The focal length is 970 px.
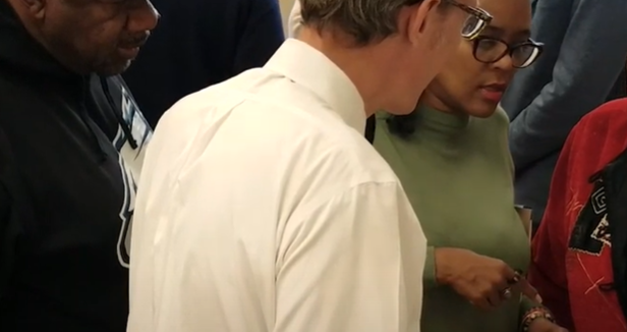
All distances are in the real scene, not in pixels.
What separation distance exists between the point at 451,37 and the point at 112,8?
0.57 m

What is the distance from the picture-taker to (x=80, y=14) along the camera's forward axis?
54.5 inches

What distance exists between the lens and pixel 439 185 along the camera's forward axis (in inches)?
61.2

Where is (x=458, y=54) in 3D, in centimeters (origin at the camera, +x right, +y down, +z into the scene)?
(23, -18, 153)

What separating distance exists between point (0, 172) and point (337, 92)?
1.72ft

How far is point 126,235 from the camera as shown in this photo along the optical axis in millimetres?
1415

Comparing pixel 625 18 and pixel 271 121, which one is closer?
pixel 271 121

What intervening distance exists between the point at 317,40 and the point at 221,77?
109cm

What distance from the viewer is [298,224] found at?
87 centimetres

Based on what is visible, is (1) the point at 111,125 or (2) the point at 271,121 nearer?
(2) the point at 271,121

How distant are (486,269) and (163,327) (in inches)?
24.4

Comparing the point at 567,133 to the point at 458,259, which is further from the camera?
the point at 567,133

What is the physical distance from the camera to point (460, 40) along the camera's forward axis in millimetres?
1060

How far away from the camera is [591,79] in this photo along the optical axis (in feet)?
6.84

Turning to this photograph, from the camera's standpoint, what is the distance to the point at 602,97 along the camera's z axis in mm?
2113

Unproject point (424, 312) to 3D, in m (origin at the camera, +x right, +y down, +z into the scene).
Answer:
(0.18, 0.24, 1.56)

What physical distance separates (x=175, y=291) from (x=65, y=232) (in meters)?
0.46

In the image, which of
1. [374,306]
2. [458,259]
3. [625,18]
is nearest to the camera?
[374,306]

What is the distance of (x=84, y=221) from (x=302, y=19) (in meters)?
0.51

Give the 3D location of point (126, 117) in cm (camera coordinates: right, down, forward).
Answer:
(-30, -8, 160)

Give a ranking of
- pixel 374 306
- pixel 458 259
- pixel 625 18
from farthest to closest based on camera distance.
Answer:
pixel 625 18 → pixel 458 259 → pixel 374 306

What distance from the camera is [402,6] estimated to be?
0.99m

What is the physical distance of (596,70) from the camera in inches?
82.1
